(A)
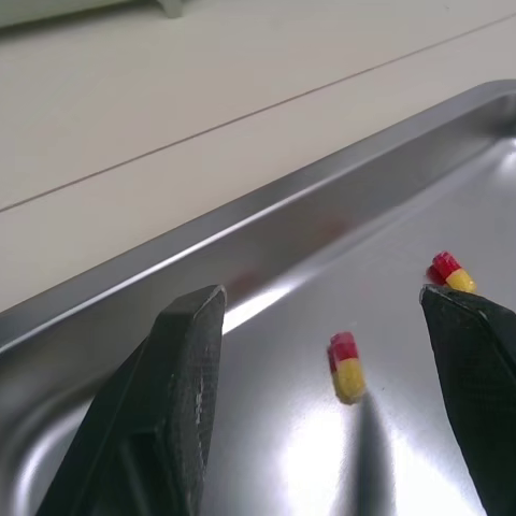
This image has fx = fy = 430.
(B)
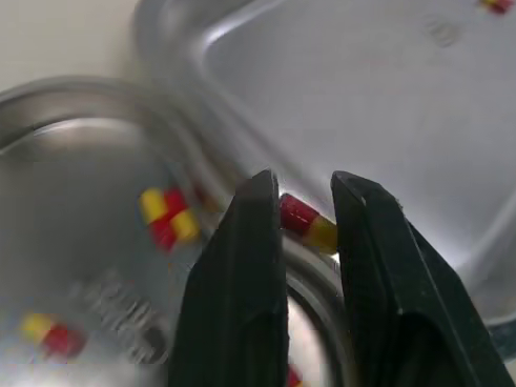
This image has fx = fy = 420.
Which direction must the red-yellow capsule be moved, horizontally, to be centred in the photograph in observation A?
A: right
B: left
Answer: B
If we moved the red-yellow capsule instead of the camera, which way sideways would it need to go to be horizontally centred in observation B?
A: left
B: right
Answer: B
